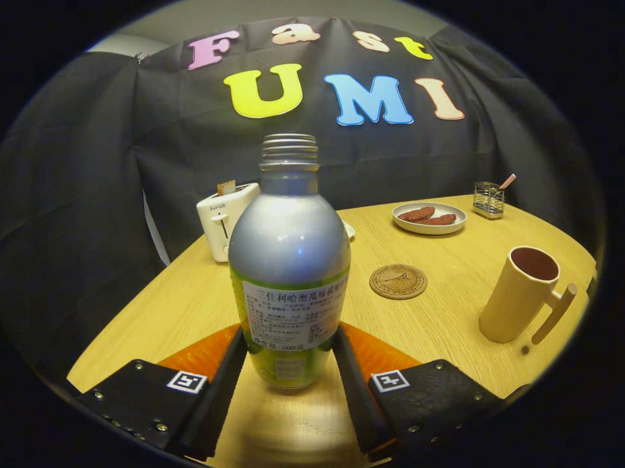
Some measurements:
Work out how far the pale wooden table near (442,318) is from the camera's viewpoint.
around 226mm
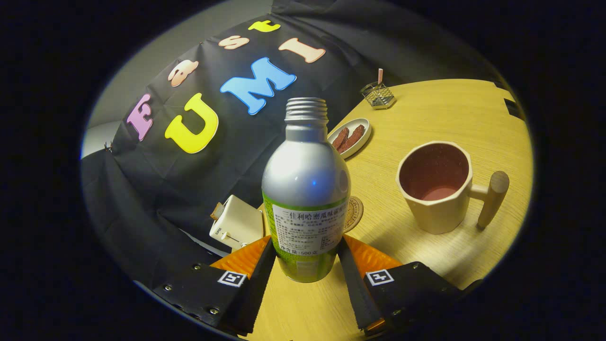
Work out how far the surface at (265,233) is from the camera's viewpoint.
around 462mm
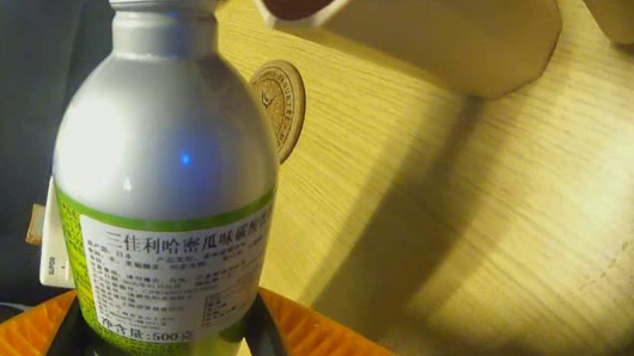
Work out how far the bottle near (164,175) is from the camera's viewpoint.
around 79mm
